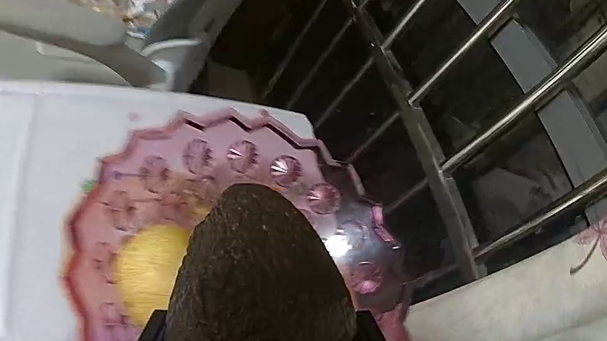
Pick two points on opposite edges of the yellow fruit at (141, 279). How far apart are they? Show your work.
Physical span ≈ 6.3 cm
Opposite edges: (129, 317), (160, 224)
Apparent span = √((160 - 129)² + (317 - 224)²) = 98 px
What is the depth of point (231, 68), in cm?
98.8
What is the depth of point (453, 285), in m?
0.414
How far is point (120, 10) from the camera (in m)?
0.633
